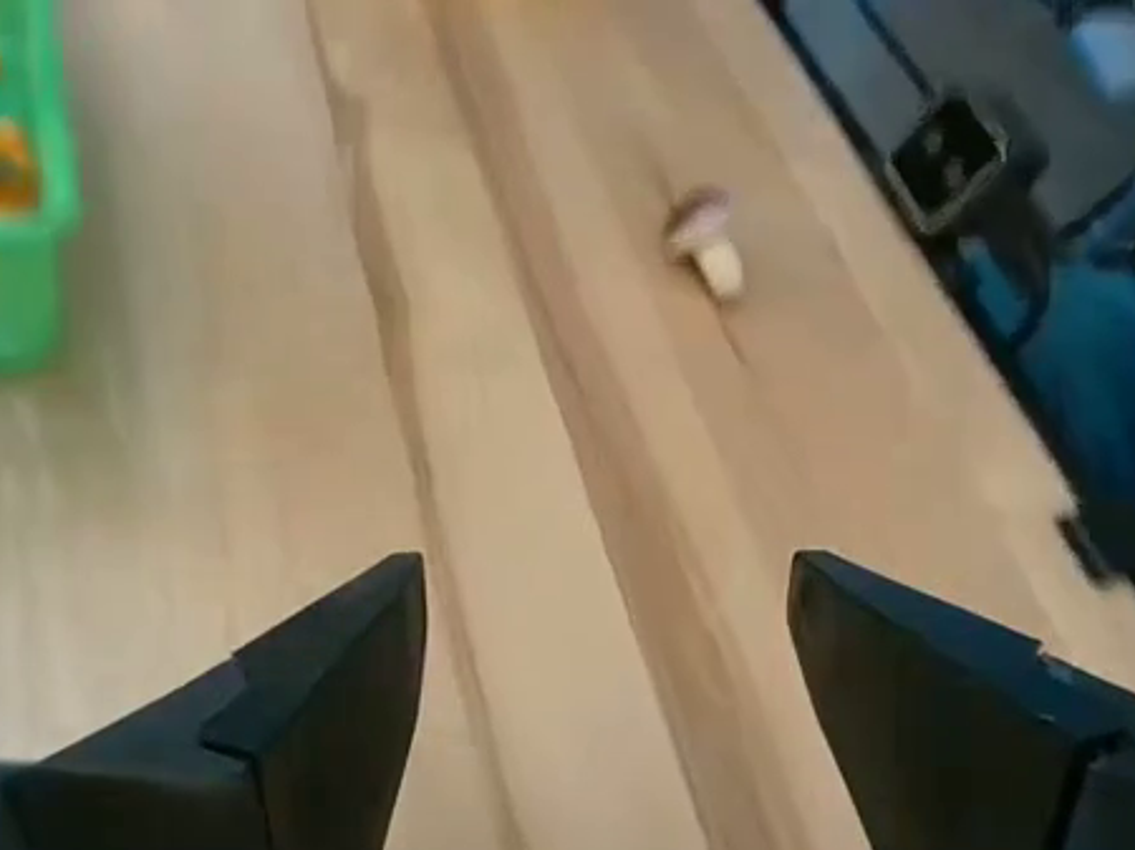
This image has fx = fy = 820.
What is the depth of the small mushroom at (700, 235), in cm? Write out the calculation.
Real span: about 3.5 cm
Edge pixels: (691, 189), (713, 293)
Span in the image = sqrt((713 - 691)^2 + (293 - 189)^2) = 106 px
Depth = focal length * real span / span in the image = 820 * 3.5 / 106 = 27.1 cm
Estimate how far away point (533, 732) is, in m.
0.186
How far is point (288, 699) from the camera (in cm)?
6.8
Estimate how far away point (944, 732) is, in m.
0.073
